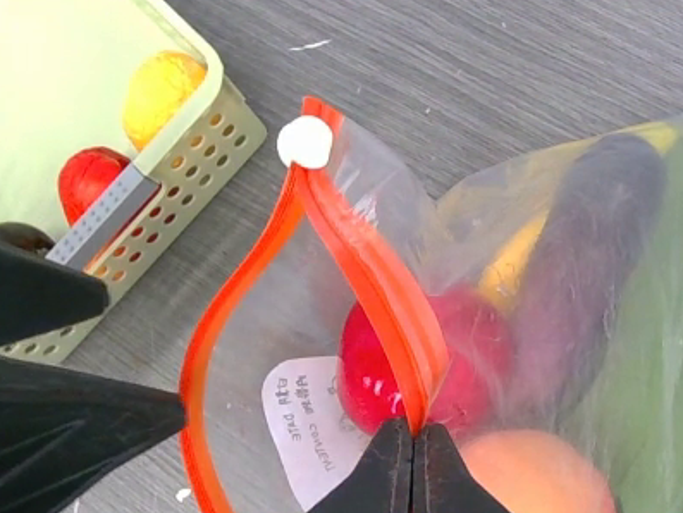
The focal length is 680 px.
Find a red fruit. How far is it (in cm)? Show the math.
Pixel: (90, 173)
Edge pixels: (62, 201), (110, 149)
Apparent size = √((110 − 62)² + (201 − 149)²) = 71 px
True size ≈ 3.7 cm
Distance from the camera = focal length × true size / apparent size = 680 × 3.7 / 71 = 35.4 cm
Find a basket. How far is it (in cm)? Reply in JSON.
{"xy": [16, 35], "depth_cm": 42.8}
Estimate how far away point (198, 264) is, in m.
0.40
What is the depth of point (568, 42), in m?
0.37
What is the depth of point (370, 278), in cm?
14.7
